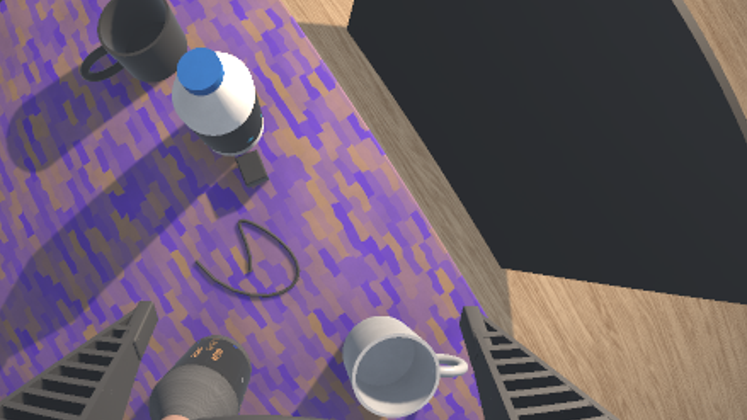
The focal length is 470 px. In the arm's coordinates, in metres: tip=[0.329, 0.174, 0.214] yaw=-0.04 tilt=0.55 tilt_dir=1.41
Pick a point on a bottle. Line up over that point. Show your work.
Bottle: pixel (203, 383)
Where the gripper would land: (301, 263)
Error right in the image ≈ -0.071 m
Error up in the image ≈ -0.079 m
Image right, in the arm's axes = (cos(yaw), sin(yaw)) = (cos(-0.04), sin(-0.04)) = (0.999, -0.040)
Image up, in the arm's axes = (-sin(yaw), cos(yaw)) = (0.040, 0.999)
Move = error right × image right + error up × image up = -0.071 × (0.999, -0.040) + (-0.079) × (0.040, 0.999) = (-0.074, -0.076) m
Goal = tip + move = (0.329, 0.174) + (-0.074, -0.076) = (0.255, 0.098) m
Length of the move = √((-0.074)² + (-0.076)²) = 0.106 m
Lined up to begin with (within 0.02 m)? 0.106 ≥ 0.02, so no
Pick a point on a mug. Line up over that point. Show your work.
Mug: pixel (393, 366)
Where the gripper would land: (301, 263)
Error right in the image ≈ 0.090 m
Error up in the image ≈ -0.103 m
Image right, in the arm's axes = (cos(yaw), sin(yaw)) = (cos(-0.04), sin(-0.04)) = (0.999, -0.040)
Image up, in the arm's axes = (-sin(yaw), cos(yaw)) = (0.040, 0.999)
Move = error right × image right + error up × image up = 0.090 × (0.999, -0.040) + (-0.103) × (0.040, 0.999) = (0.086, -0.106) m
Goal = tip + move = (0.329, 0.174) + (0.086, -0.106) = (0.415, 0.068) m
Length of the move = √(0.086² + (-0.106)²) = 0.136 m
Lined up to begin with (within 0.02 m)? 0.136 ≥ 0.02, so no
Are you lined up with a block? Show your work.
Block: pixel (252, 169)
Where the gripper would land: (301, 263)
Error right in the image ≈ -0.045 m
Error up in the image ≈ 0.086 m
Image right, in the arm's axes = (cos(yaw), sin(yaw)) = (cos(-0.04), sin(-0.04)) = (0.999, -0.040)
Image up, in the arm's axes = (-sin(yaw), cos(yaw)) = (0.040, 0.999)
Move = error right × image right + error up × image up = -0.045 × (0.999, -0.040) + 0.086 × (0.040, 0.999) = (-0.042, 0.088) m
Goal = tip + move = (0.329, 0.174) + (-0.042, 0.088) = (0.287, 0.262) m
Length of the move = √((-0.042)² + 0.088²) = 0.098 m
Lined up (within 0.02 m)? 0.098 ≥ 0.02, so no
